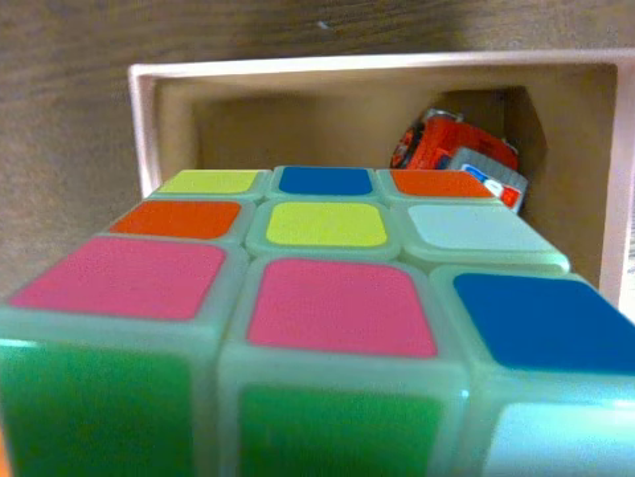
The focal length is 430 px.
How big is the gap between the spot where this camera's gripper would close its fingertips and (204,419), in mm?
50

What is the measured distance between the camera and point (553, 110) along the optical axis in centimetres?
20.5

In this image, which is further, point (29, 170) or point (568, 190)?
point (29, 170)

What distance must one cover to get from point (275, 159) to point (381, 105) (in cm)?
7.0

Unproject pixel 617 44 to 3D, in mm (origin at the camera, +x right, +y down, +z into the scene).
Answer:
(180, -117, 253)

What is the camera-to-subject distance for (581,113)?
18.4cm

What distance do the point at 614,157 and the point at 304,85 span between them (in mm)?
140

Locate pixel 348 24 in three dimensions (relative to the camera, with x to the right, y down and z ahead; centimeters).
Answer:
(1.8, -12.1, 24.2)

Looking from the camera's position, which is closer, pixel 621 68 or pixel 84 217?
pixel 621 68

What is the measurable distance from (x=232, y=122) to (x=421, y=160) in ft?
0.362

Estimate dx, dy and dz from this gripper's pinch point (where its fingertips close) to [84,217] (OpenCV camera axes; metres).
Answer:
(-0.138, -0.046, 0.159)

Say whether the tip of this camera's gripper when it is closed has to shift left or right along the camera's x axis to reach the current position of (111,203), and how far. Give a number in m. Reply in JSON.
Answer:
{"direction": "left", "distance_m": 0.122}

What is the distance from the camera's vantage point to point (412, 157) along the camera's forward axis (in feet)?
0.733

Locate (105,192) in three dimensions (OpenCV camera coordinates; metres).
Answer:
(-0.125, -0.027, 0.253)

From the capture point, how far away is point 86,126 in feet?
0.803

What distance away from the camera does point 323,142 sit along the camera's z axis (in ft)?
0.831

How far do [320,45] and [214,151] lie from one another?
86 millimetres

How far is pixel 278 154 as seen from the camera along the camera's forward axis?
253mm

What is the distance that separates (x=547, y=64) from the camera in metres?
0.161

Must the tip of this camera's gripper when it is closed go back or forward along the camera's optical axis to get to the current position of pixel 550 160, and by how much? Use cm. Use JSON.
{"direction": "forward", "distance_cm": 11.5}

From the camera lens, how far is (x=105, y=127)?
0.805 feet

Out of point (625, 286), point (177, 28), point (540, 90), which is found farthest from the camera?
point (625, 286)

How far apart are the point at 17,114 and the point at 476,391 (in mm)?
283

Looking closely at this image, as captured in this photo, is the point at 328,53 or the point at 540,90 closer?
the point at 540,90

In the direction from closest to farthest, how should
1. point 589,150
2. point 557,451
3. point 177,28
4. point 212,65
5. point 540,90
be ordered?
point 557,451, point 212,65, point 589,150, point 540,90, point 177,28

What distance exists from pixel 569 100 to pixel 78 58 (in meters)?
0.254

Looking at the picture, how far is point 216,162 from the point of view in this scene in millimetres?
252
